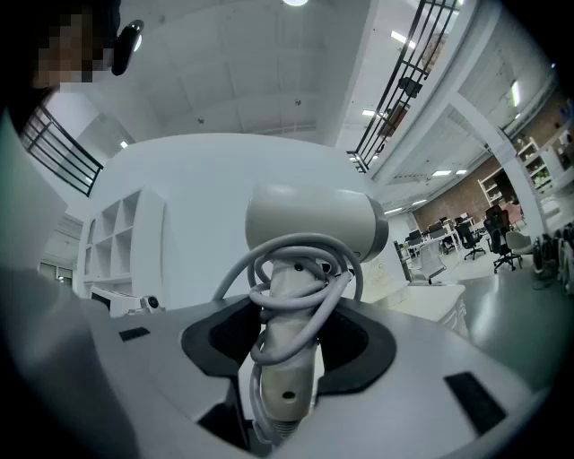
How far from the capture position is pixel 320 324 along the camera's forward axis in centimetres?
7.5

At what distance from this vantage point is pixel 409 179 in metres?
2.876

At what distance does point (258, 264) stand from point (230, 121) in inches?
198.61

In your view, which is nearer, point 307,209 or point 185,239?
point 307,209

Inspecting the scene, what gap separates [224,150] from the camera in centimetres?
110.7

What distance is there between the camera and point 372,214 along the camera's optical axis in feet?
0.340

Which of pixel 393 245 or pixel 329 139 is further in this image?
pixel 329 139

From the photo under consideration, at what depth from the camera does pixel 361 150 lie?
3.207 meters

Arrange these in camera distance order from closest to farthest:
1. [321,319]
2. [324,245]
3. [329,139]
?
1. [321,319]
2. [324,245]
3. [329,139]

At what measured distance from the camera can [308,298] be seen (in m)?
0.085

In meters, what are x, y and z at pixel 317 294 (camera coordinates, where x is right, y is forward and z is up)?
(0.020, 0.087, -0.046)

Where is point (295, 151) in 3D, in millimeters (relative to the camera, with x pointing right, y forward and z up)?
(58, 1094, 678)

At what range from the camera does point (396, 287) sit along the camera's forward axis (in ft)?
2.082

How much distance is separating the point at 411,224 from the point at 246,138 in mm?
7263

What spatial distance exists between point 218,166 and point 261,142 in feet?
1.490

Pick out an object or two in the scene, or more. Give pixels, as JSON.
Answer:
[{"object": "pale grey cord", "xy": [297, 269]}]

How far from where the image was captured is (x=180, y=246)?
0.808 m

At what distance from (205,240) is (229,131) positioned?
456.2 cm
